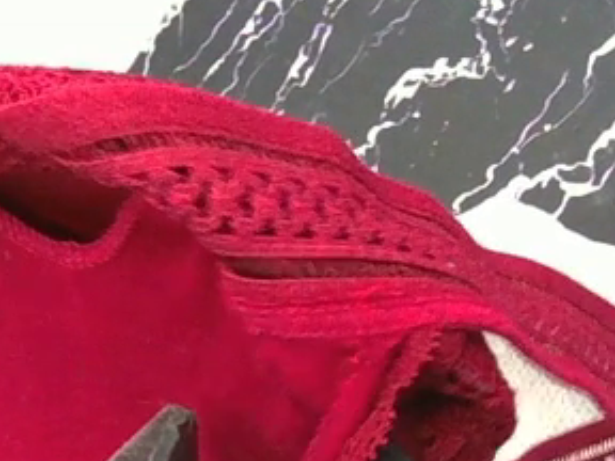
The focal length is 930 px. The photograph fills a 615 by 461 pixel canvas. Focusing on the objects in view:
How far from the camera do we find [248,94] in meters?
0.628

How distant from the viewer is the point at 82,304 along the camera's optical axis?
15.6cm

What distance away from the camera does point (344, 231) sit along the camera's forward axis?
116mm

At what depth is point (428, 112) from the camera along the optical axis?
0.531 m

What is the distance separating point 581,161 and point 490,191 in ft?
0.162

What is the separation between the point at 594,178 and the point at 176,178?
36.9 centimetres

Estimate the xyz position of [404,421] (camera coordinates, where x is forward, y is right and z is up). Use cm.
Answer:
(12.6, 1.3, -2.6)

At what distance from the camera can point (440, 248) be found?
121 millimetres

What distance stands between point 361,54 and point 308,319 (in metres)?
0.478

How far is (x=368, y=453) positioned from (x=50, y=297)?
69 mm

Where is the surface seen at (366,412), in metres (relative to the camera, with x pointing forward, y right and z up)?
(0.120, 0.008, -0.024)

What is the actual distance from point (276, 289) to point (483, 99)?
415 millimetres

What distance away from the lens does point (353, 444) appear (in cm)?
12.0

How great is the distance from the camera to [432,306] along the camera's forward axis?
11.5 centimetres

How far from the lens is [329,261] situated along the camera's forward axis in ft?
0.377

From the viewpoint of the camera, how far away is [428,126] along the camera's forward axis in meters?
0.526

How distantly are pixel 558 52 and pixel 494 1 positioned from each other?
0.196 ft

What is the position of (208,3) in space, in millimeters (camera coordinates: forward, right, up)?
(692, -72, 164)
